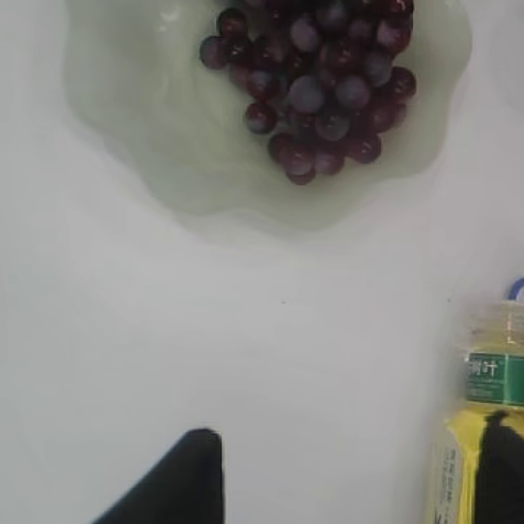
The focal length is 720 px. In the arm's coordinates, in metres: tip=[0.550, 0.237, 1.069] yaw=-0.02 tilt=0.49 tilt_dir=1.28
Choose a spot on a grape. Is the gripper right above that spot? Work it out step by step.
Grape: at (305, 95)
Going straight down, the gripper lands at: (267, 398)
Error right in the picture ≈ 0.013 m
Error up in the picture ≈ 0.158 m
Picture right, in the arm's axes = (cos(yaw), sin(yaw)) = (cos(-0.02), sin(-0.02)) = (1.000, -0.020)
Picture up, in the arm's axes = (-sin(yaw), cos(yaw)) = (0.020, 1.000)
Move = error right · picture right + error up · picture up = 0.013 · (1.000, -0.020) + 0.158 · (0.020, 1.000) = (0.016, 0.158) m
New position = tip + move = (0.550, 0.237) + (0.016, 0.158) = (0.566, 0.395) m
Distance to move = √(0.016² + 0.158²) = 0.159 m
Lined up (within 0.02 m)? 0.159 ≥ 0.02, so no
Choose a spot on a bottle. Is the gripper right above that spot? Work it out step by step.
Bottle: at (504, 358)
Going straight down, the gripper lands at: (267, 398)
Error right in the picture ≈ 0.128 m
Error up in the picture ≈ 0.025 m
Picture right, in the arm's axes = (cos(yaw), sin(yaw)) = (cos(-0.02), sin(-0.02)) = (1.000, -0.020)
Picture up, in the arm's axes = (-sin(yaw), cos(yaw)) = (0.020, 1.000)
Move = error right · picture right + error up · picture up = 0.128 · (1.000, -0.020) + 0.025 · (0.020, 1.000) = (0.129, 0.022) m
New position = tip + move = (0.550, 0.237) + (0.129, 0.022) = (0.679, 0.259) m
Distance to move = √(0.129² + 0.022²) = 0.131 m
Lined up (within 0.02 m)? 0.131 ≥ 0.02, so no
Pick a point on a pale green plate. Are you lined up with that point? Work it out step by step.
Pale green plate: at (137, 83)
Going straight down, the gripper lands at: (267, 398)
Error right in the picture ≈ -0.079 m
Error up in the picture ≈ 0.177 m
Picture right, in the arm's axes = (cos(yaw), sin(yaw)) = (cos(-0.02), sin(-0.02)) = (1.000, -0.020)
Picture up, in the arm's axes = (-sin(yaw), cos(yaw)) = (0.020, 1.000)
Move = error right · picture right + error up · picture up = -0.079 · (1.000, -0.020) + 0.177 · (0.020, 1.000) = (-0.075, 0.179) m
New position = tip + move = (0.550, 0.237) + (-0.075, 0.179) = (0.475, 0.416) m
Distance to move = √((-0.075)² + 0.179²) = 0.194 m
Lined up (within 0.02 m)? 0.194 ≥ 0.02, so no
